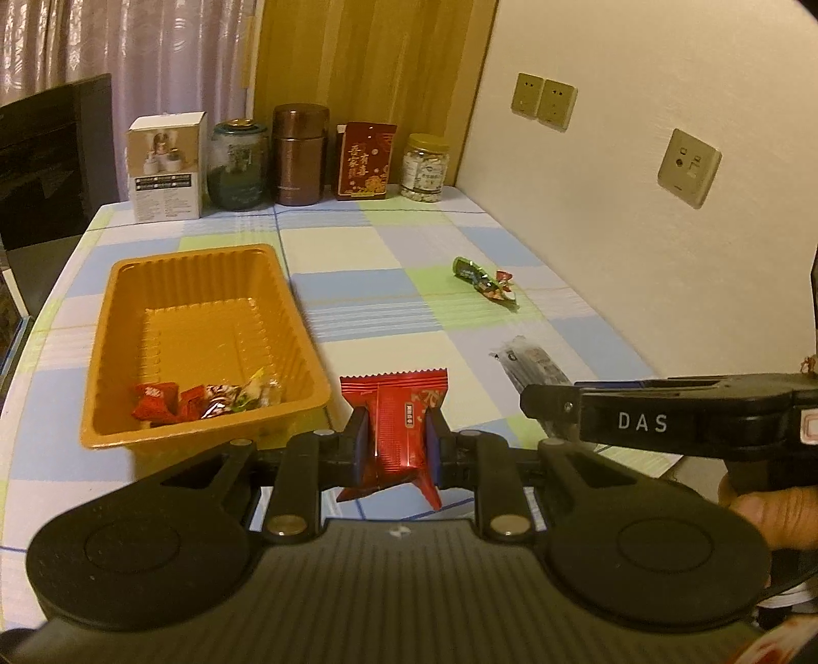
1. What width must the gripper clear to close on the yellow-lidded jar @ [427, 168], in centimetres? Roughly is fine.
Around 10 centimetres across.
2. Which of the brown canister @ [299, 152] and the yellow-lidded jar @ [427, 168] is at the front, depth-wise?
The nearer one is the brown canister.
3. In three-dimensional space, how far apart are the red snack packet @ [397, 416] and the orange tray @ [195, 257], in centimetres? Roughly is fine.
They're about 38 centimetres apart.
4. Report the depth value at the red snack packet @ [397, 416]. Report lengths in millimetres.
I'd estimate 152 millimetres.
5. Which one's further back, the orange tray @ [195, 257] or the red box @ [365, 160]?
The red box, I'd say.
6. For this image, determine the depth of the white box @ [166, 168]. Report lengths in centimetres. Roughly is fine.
53 centimetres from the camera.
